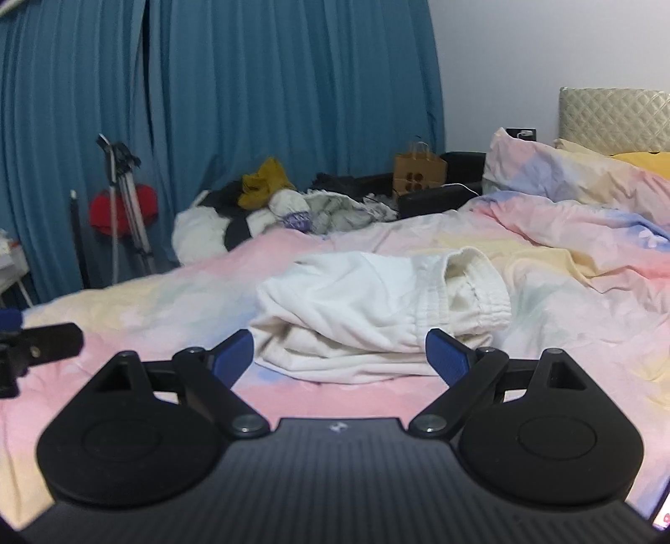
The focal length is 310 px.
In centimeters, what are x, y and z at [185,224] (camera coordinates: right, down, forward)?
(-73.9, -17.7, 134.3)

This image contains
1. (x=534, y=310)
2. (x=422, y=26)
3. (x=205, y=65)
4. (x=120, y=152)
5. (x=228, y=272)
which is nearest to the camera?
(x=534, y=310)

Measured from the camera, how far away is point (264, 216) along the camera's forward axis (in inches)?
52.33

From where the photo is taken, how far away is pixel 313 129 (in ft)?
5.758

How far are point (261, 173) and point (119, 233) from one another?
0.856 metres

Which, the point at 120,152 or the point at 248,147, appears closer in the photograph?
the point at 120,152

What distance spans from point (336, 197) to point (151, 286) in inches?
36.72

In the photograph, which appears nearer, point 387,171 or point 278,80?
point 278,80

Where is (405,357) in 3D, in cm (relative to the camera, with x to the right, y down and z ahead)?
(8.0, 12.1, 37.4)

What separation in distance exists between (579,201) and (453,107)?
147.0 cm

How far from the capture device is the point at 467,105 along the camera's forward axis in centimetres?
175.8

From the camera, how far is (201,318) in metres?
0.528

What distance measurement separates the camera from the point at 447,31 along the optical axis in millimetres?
1612

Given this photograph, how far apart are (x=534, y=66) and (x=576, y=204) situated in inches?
42.23

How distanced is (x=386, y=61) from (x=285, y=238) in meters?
1.644

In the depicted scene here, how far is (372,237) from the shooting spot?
0.779 m

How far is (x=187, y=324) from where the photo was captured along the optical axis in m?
0.512

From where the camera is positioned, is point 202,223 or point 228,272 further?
point 202,223

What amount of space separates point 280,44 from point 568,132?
1.622 meters

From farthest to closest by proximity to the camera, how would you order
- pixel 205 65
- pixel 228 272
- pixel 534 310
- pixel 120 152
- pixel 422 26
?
pixel 422 26
pixel 205 65
pixel 120 152
pixel 228 272
pixel 534 310

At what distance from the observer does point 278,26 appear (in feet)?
4.771

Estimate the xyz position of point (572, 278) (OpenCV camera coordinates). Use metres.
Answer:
(0.445, 0.033, 0.483)

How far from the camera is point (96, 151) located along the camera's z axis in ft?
4.207
